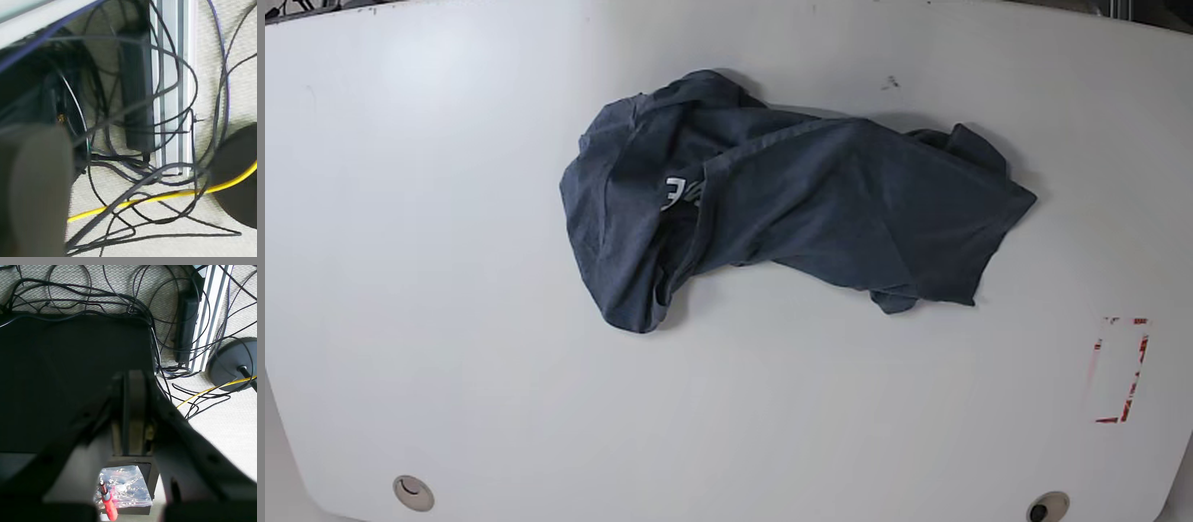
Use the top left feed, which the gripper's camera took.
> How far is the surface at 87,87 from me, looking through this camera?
Approx. 31 inches.
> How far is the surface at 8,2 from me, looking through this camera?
Approx. 9 inches.
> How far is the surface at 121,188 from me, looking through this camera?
Approx. 35 inches.
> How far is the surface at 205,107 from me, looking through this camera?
Approx. 30 inches.
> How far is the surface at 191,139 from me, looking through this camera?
Approx. 30 inches.
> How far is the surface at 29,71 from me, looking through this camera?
Approx. 29 inches.
